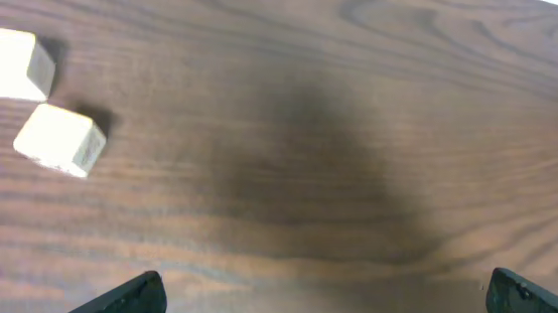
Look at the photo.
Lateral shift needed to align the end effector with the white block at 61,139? 15.4 centimetres to the left to line up with the white block at 61,139.
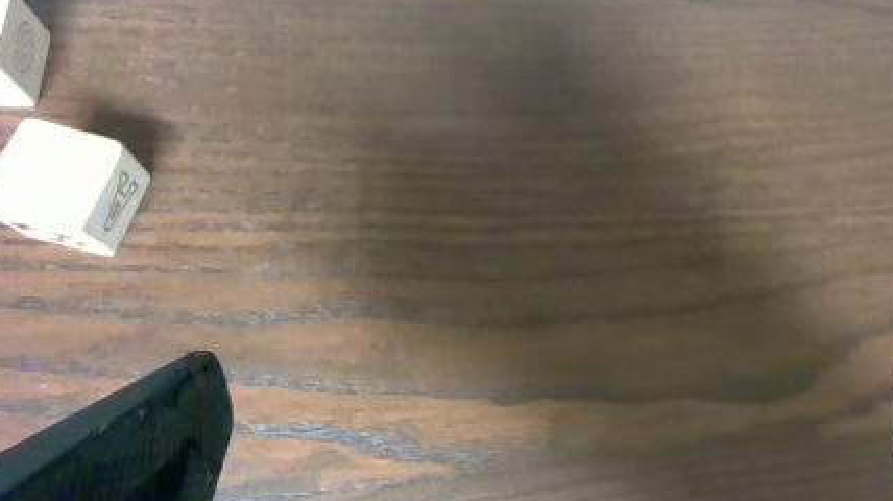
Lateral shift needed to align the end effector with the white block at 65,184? 14.5 centimetres to the left to line up with the white block at 65,184.
